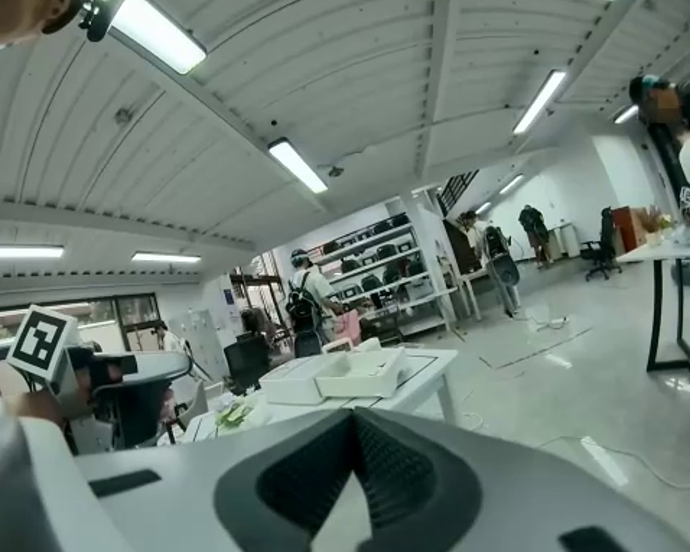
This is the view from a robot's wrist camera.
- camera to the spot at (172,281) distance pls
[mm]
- ~4113 millimetres.
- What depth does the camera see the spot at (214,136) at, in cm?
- ~173.7 centimetres.
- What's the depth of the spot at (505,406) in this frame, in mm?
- ~1076 millimetres.
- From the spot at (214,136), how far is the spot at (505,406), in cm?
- ~323.2 centimetres.
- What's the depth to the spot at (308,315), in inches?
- ~75.4 inches.
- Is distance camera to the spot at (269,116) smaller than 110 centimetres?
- No.
